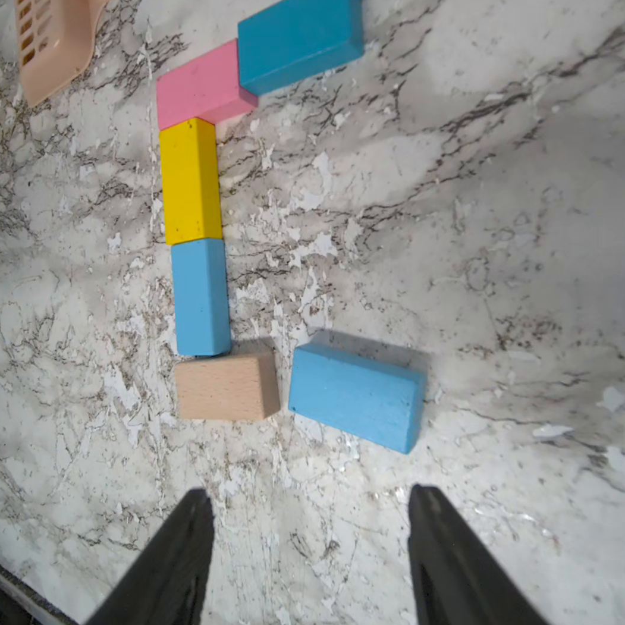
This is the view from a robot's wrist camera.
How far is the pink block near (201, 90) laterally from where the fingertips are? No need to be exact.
5 centimetres to the left
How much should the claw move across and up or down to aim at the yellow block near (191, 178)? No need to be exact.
6 centimetres to the left and 4 centimetres up
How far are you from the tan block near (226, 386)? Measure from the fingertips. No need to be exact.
about 12 centimetres
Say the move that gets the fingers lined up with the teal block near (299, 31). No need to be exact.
0 centimetres to the left and 10 centimetres up
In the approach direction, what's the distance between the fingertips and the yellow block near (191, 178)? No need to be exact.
about 15 centimetres
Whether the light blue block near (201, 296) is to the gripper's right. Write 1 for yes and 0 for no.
0
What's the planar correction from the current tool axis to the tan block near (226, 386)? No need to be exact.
4 centimetres to the left and 5 centimetres down
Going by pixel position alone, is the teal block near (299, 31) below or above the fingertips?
above
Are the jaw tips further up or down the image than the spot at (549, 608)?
up
